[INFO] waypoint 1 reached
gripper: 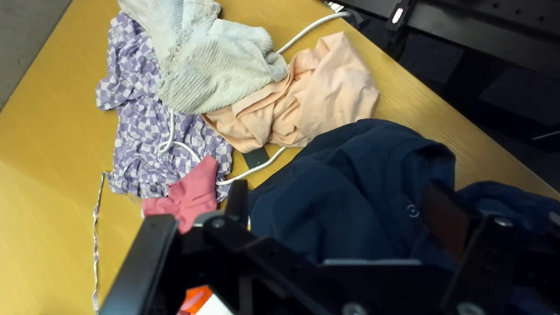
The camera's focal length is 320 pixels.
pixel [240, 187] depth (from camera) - 5.7 inches
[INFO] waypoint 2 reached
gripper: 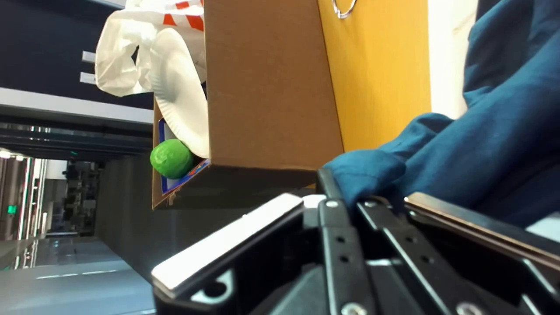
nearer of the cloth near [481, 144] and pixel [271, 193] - the cloth near [481, 144]
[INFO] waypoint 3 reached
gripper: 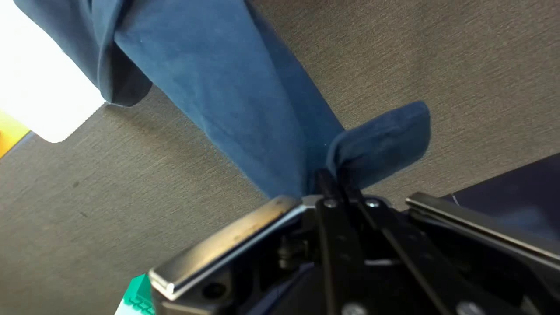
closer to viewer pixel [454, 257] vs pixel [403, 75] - pixel [454, 257]
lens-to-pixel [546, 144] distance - 54.0 inches
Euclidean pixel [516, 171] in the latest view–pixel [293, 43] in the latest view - 46.6 inches
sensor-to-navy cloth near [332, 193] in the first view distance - 10.3 inches
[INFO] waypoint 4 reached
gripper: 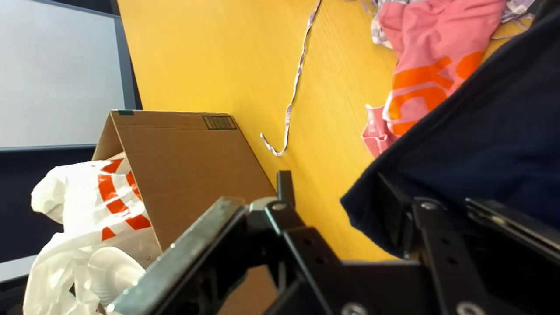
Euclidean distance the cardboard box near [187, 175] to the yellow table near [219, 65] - 13.1 inches
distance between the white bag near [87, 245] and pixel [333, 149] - 15.5 inches
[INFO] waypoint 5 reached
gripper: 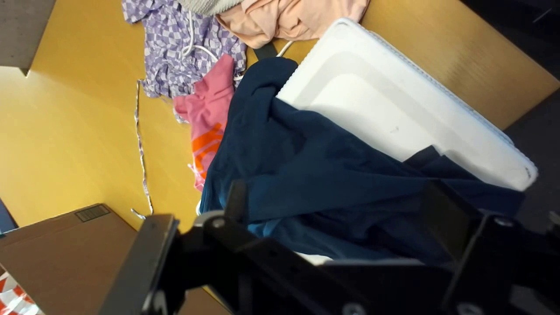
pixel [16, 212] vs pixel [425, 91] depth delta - 28.0 inches
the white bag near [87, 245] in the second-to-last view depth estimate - 17.1 inches
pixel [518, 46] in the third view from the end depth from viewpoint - 45.6 inches
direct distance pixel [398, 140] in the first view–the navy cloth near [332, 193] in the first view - 3.2 inches
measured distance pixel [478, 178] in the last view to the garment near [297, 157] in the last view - 7.7 inches
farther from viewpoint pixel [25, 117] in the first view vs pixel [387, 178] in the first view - pixel [25, 117] in the first view
